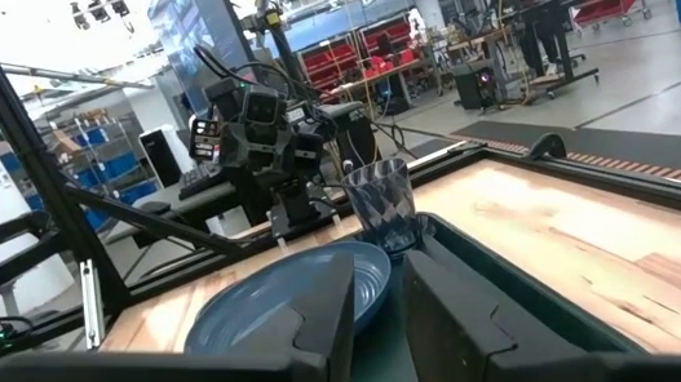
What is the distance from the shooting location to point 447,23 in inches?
194.29

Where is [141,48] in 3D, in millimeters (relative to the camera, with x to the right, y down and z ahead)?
(-1975, -1417, 4116)

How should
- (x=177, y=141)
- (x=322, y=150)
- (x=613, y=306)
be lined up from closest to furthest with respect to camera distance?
(x=613, y=306) < (x=322, y=150) < (x=177, y=141)

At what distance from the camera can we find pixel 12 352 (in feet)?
2.475

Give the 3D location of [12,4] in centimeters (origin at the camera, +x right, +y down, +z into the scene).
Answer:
(-287.9, -163.7, 362.4)

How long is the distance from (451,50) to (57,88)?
4120 mm

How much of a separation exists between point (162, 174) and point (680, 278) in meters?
1.941

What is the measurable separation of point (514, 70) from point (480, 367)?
5.037 meters

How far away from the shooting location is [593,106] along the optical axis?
11.742 ft

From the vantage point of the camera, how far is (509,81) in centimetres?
453.6

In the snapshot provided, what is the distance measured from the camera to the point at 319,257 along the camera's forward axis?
57.4 centimetres

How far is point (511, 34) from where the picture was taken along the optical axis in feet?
14.752

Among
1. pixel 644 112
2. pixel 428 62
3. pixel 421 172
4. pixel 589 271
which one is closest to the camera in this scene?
pixel 589 271

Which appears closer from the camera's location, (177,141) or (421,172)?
(421,172)

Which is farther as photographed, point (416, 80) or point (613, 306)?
point (416, 80)

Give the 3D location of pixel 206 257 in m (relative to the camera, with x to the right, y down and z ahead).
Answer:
(-0.262, 0.130, 0.807)

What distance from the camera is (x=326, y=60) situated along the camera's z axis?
4666mm

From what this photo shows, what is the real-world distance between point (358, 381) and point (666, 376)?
0.358 m

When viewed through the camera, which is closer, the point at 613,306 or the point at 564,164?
the point at 613,306

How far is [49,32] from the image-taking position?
3.797m

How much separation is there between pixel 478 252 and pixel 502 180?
10.22 inches

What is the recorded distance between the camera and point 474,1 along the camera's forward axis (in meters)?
4.902

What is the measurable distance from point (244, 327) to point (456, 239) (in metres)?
0.282
